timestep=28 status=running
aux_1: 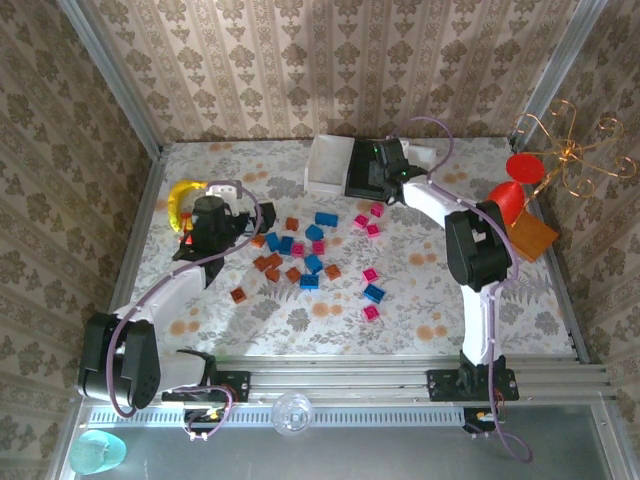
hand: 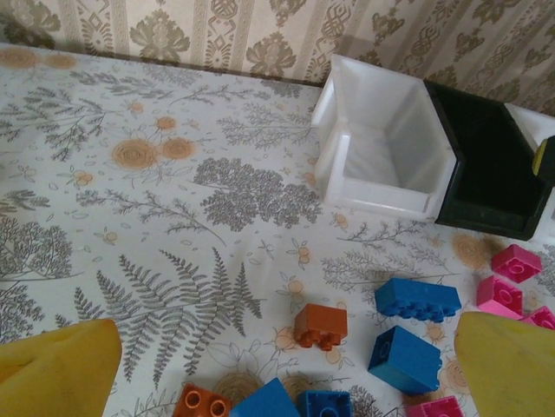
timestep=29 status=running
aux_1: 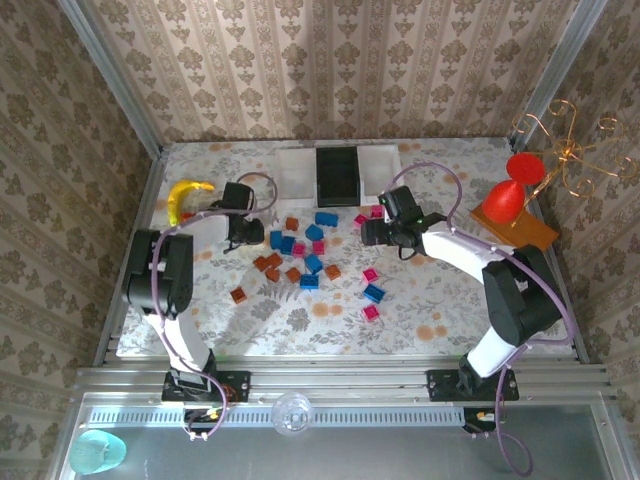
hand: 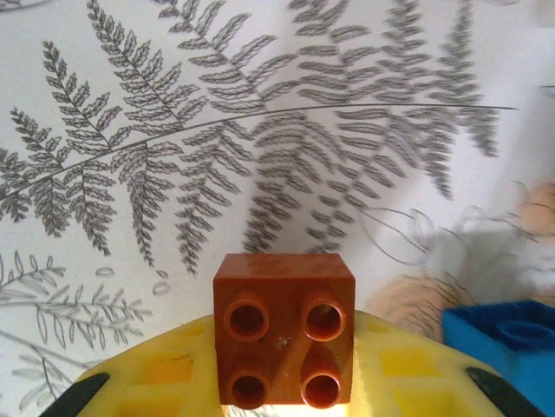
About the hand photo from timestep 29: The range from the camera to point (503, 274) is 10.7 centimeters.
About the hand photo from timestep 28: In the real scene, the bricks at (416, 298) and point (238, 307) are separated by 14.7 centimeters, point to point.
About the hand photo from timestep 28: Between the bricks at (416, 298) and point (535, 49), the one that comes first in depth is the bricks at (416, 298).
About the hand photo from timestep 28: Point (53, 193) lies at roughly 28.0 centimeters from the camera.
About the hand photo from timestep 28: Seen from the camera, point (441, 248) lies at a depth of 36.4 centimeters.
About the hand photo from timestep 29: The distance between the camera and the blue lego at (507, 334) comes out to 8.9 centimeters.
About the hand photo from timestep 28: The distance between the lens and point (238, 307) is 26.6 centimeters.
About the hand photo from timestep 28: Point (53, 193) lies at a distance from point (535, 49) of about 67.0 centimeters.
